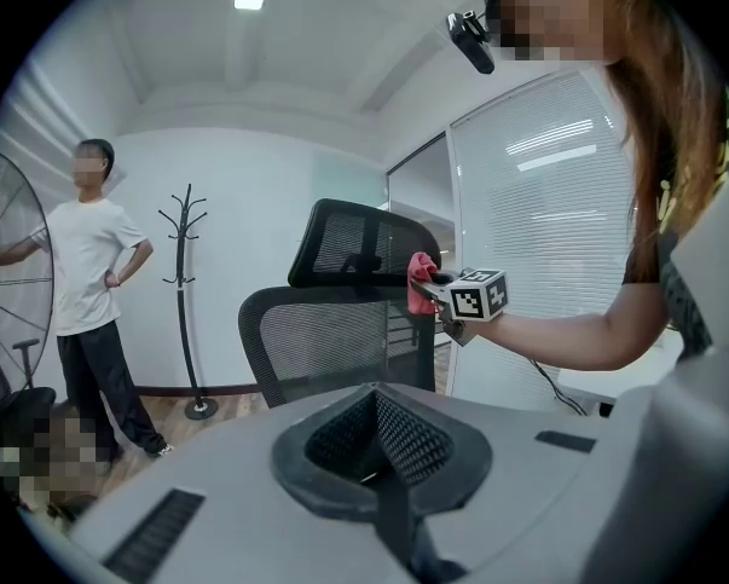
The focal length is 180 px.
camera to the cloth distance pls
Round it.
The cloth sits about 0.41m away.
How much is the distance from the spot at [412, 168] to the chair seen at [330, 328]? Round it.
Approximately 1.87m.
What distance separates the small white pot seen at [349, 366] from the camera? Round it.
I can't answer that: there isn't a small white pot in the photo.
